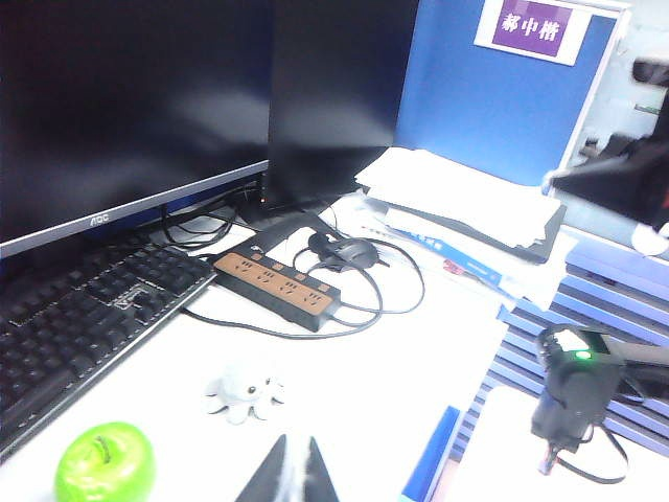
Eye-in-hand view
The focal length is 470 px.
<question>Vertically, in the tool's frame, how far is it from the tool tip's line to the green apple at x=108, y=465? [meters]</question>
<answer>0.261 m down</answer>
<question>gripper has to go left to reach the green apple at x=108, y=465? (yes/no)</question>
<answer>yes</answer>
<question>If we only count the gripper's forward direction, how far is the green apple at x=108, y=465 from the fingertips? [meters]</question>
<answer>0.189 m</answer>
